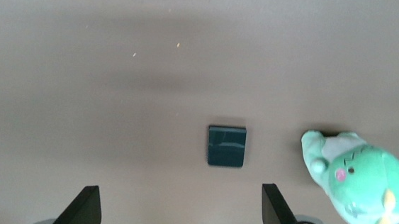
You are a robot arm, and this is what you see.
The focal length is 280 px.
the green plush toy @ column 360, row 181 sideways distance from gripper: 22.7 centimetres right
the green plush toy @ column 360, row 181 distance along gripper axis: 18.7 centimetres
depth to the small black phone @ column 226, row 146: 52.6 centimetres
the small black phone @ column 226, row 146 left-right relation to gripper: right
